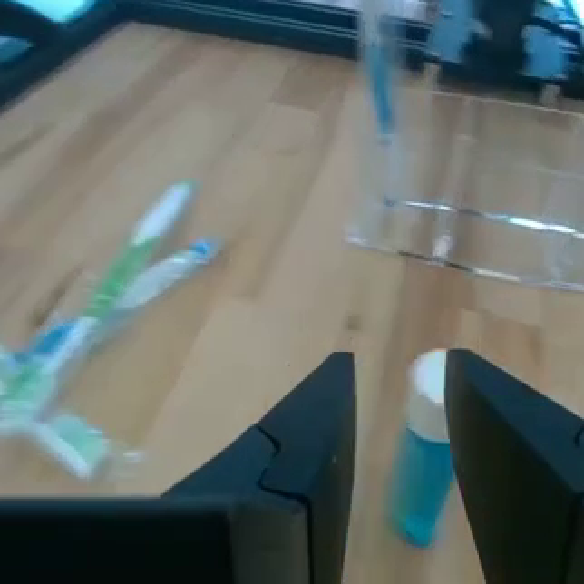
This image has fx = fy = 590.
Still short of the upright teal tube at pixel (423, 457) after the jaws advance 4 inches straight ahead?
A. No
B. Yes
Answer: A
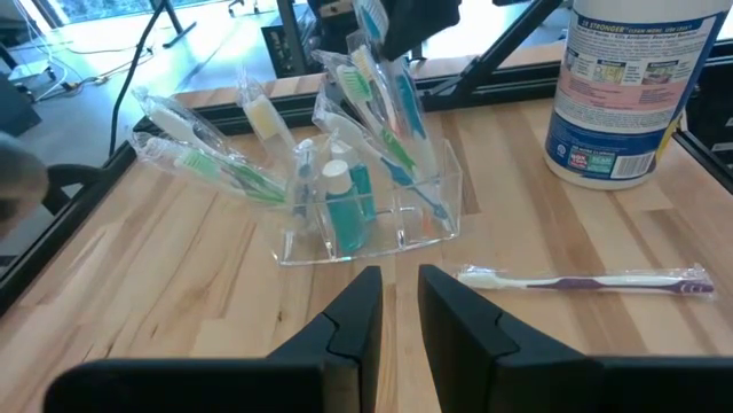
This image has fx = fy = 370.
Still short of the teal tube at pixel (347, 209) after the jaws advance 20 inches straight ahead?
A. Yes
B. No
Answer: B
